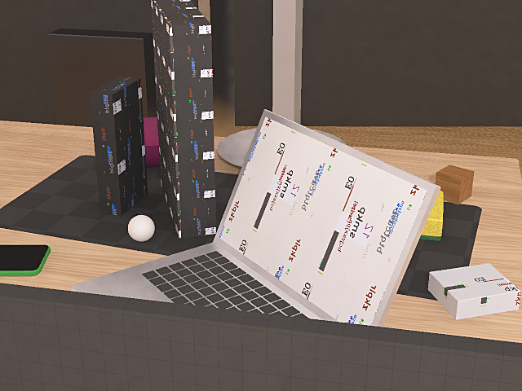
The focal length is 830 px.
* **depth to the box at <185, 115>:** 109.8 centimeters
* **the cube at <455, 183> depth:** 126.8 centimeters
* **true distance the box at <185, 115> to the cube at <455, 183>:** 44.3 centimeters
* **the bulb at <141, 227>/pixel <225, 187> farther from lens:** pixel <225, 187>
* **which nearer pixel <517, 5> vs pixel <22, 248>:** pixel <22, 248>
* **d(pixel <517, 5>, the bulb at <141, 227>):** 305.8 centimeters
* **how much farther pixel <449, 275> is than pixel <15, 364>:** 29.1 centimeters
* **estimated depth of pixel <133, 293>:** 100.8 centimeters
